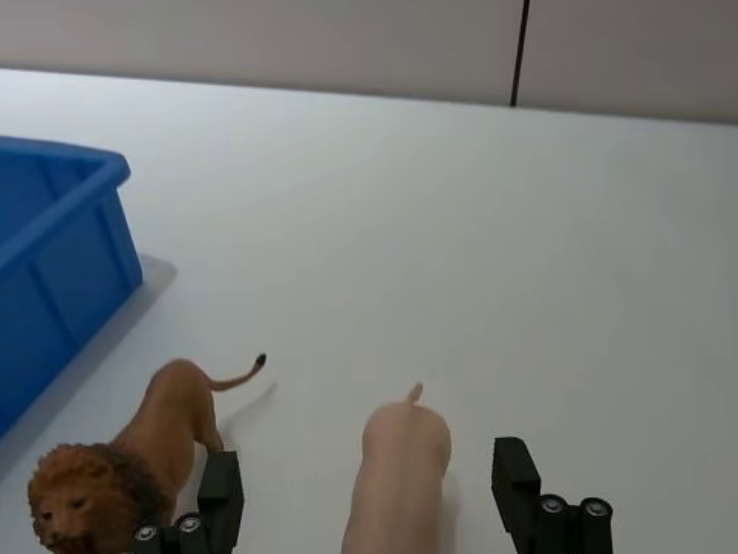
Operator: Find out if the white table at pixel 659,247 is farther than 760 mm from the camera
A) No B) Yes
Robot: A
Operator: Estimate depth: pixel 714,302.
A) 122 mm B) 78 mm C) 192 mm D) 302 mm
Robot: D
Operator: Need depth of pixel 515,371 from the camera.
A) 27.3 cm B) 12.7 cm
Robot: A
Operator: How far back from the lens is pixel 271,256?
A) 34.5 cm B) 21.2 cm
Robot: A
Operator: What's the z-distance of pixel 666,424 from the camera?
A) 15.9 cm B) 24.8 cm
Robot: B
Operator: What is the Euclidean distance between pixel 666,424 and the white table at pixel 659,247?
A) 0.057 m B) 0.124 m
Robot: B
